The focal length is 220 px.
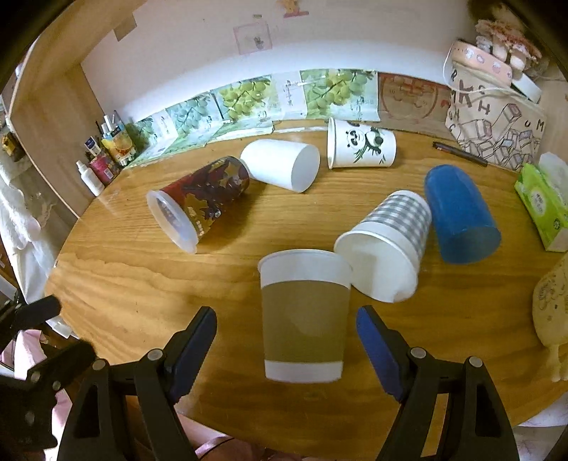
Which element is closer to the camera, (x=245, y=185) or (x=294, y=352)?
(x=294, y=352)

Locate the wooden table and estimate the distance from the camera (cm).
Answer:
(142, 277), 24.4 cm

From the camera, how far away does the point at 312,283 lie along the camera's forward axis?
124 millimetres

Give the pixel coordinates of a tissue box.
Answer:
(541,206)

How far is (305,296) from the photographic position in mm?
123

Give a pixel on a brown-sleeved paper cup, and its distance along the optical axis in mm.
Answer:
[304, 316], 121 mm

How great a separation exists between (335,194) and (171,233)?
21.2 centimetres

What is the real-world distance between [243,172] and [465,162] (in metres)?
0.362

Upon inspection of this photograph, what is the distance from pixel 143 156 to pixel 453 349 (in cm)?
76.9

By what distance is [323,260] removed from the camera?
0.413ft

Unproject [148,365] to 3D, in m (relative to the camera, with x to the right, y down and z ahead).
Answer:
(-0.053, 0.044, 0.062)

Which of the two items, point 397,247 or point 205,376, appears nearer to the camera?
point 397,247

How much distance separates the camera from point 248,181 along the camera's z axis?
0.274 metres

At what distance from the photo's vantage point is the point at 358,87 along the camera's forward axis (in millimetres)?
335

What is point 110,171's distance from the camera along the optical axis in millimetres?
466

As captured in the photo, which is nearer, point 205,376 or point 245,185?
point 205,376

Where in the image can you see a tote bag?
(497, 124)

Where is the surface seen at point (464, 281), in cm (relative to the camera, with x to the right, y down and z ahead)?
(17.8, 3.2, 16.5)

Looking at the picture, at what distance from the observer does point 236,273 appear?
220mm

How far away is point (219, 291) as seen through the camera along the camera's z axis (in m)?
0.213

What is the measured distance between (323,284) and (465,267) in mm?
171
